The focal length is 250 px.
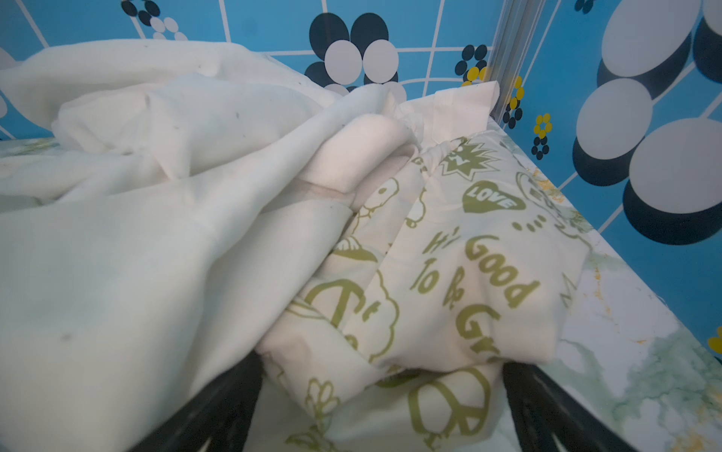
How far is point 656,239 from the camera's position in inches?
9.78

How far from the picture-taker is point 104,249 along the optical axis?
0.250 feet

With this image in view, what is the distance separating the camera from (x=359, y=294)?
0.100 meters

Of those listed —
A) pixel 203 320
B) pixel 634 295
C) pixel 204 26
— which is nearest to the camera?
pixel 203 320

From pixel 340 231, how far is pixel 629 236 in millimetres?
323

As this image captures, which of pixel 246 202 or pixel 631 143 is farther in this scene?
pixel 631 143

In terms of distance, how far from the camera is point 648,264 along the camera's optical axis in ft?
0.841

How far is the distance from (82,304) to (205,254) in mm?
28

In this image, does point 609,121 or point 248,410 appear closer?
point 248,410

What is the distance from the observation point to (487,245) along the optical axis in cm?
8.8

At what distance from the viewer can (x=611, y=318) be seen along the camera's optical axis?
192mm

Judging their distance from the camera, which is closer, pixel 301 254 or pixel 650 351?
pixel 301 254

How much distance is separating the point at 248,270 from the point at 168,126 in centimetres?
6.5

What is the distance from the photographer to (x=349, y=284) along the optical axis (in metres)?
0.102

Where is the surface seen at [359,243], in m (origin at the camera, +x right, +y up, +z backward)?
(-0.009, -0.010, -0.117)

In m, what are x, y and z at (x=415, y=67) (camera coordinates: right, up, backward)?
(0.057, 0.223, -0.395)

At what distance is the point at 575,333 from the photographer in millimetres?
185

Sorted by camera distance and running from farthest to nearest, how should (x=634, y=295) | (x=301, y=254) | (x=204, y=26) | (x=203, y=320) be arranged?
1. (x=204, y=26)
2. (x=634, y=295)
3. (x=301, y=254)
4. (x=203, y=320)

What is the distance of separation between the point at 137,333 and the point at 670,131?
38.1 cm

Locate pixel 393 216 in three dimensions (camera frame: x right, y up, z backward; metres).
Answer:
(0.008, 0.002, -0.127)

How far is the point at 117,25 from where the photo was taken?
0.988 ft

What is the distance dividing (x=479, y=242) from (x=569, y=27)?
37.1cm

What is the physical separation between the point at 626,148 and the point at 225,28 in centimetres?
48.7
